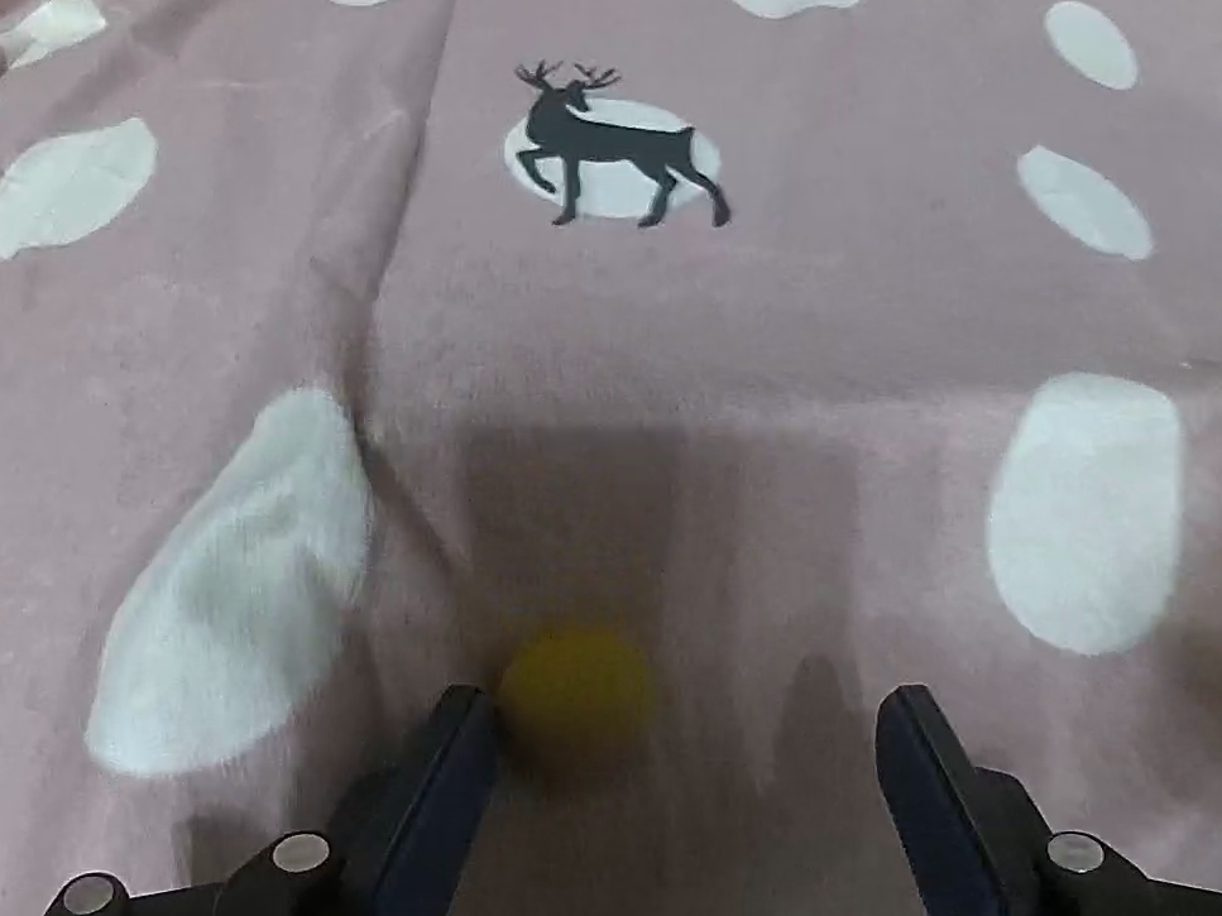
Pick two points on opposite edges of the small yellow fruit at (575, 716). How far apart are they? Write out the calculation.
Actual size ≈ 2.4 cm
Opposite edges: (575, 628), (575, 775)
Apparent size = 775 - 628 = 147 px
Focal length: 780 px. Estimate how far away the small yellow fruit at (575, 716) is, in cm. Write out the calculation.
Depth = focal length * actual size / apparent size = 780 * 2.4 / 147 = 12.7 cm
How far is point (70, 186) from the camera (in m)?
0.177
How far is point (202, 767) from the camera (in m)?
0.089
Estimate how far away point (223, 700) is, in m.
0.094
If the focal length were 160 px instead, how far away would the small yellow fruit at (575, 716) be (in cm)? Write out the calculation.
Depth = focal length * actual size / apparent size = 160 * 2.4 / 147 = 2.6 cm
